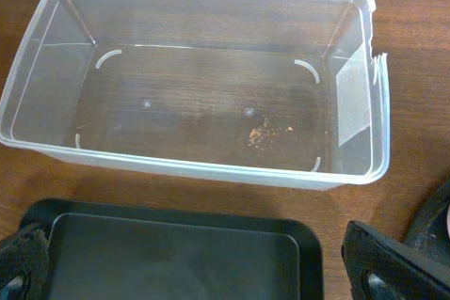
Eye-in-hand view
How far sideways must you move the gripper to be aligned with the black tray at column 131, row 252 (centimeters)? Just about 6.5 cm to the left.
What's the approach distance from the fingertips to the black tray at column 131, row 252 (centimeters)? Still 14.5 cm.
